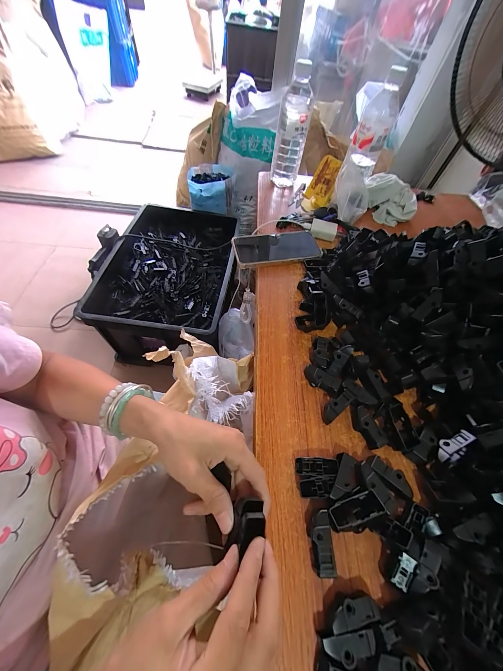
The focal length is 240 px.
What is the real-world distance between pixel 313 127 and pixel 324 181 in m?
0.645

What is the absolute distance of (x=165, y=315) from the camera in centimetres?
76.6

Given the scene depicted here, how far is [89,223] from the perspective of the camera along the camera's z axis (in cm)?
144.0

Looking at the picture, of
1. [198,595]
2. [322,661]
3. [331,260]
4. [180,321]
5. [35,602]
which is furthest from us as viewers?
[180,321]

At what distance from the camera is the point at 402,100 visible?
119.5 cm

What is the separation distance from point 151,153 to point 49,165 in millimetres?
718

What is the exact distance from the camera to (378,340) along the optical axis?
35.0 centimetres

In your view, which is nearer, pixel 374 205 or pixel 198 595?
pixel 198 595

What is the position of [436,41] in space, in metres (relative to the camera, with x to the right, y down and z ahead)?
(0.780, -1.236, 0.992)

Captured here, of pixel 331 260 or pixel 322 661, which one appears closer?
pixel 322 661

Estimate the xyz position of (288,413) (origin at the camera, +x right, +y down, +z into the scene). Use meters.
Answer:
(0.047, 0.101, 0.308)

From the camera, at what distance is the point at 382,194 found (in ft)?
1.804

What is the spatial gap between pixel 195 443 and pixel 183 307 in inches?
25.18

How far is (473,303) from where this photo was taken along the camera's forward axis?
1.020 feet

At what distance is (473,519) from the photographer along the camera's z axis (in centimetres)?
23.6

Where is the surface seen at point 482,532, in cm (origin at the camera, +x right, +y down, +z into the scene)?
(22.2, 18.9, 23.0)

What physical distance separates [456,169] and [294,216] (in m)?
1.167

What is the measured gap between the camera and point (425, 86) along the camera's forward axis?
1122 mm

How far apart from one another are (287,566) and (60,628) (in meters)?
0.209

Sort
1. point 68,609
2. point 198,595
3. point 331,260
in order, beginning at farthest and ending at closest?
point 331,260
point 68,609
point 198,595

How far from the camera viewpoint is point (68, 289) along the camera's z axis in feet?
3.631

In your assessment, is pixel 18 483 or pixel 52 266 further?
pixel 52 266

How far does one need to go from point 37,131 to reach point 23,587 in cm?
231.8
